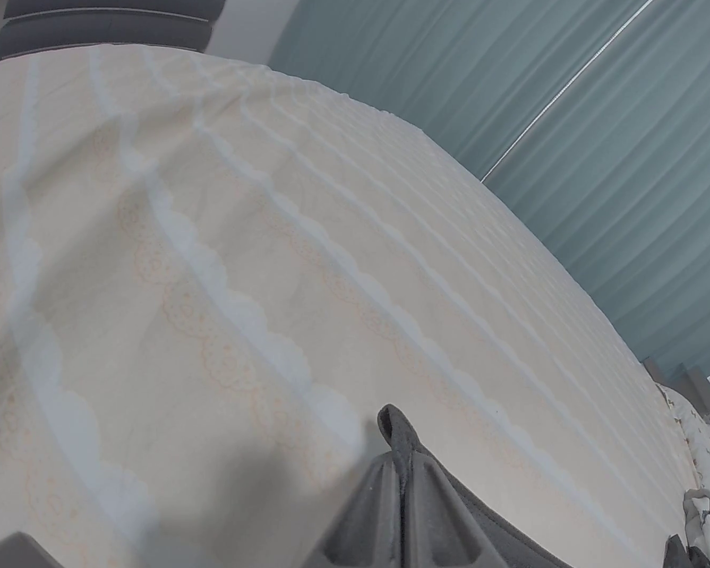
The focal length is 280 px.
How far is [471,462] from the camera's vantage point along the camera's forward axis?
118mm

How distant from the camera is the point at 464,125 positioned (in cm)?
119.9

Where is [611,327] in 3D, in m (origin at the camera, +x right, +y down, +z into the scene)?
(0.919, 0.136, 0.727)

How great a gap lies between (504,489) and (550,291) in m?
0.463

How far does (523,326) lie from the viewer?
26.7 centimetres

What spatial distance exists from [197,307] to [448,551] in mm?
121

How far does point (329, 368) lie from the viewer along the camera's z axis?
0.123m

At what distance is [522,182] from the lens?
44.67 inches

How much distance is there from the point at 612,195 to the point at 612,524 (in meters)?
1.384

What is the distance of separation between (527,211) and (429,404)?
4.453 feet

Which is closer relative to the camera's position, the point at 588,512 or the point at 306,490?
the point at 306,490

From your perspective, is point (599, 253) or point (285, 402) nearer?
point (285, 402)

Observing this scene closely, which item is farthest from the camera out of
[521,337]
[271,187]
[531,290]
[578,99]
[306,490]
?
[578,99]

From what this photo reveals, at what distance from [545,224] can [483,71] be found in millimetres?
806

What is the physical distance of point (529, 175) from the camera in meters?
1.106

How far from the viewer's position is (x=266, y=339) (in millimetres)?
117

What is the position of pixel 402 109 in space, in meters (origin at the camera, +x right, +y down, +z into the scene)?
(0.223, -0.933, 1.339)

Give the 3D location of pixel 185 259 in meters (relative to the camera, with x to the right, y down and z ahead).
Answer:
(-0.080, -0.013, 0.123)

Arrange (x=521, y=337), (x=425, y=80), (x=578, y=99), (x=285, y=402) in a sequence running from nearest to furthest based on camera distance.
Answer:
(x=285, y=402) < (x=521, y=337) < (x=578, y=99) < (x=425, y=80)

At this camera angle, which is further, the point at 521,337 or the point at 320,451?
the point at 521,337

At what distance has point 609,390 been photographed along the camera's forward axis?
30.8 cm

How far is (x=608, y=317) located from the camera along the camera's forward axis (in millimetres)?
1058

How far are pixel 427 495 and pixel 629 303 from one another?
1.629 m
